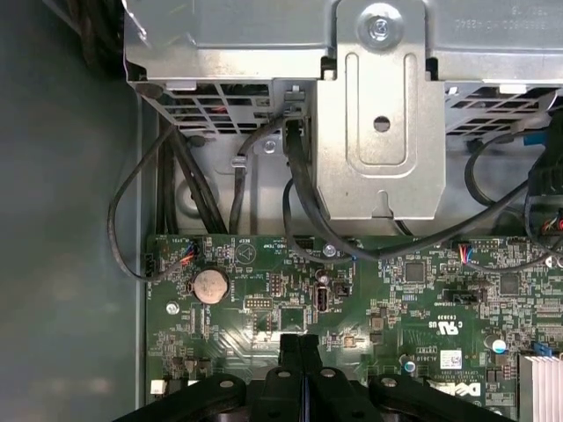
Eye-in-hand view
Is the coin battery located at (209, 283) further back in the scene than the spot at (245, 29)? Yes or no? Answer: Yes
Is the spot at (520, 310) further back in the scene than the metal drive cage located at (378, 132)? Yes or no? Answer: Yes
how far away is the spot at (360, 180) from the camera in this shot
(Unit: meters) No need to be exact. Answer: 0.13 m, roughly.
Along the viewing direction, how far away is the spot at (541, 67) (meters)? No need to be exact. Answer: Around 0.13 m.
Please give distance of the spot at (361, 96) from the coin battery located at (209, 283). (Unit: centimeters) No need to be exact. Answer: Estimated: 13 cm.
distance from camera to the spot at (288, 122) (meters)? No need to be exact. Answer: Roughly 0.15 m from the viewpoint.
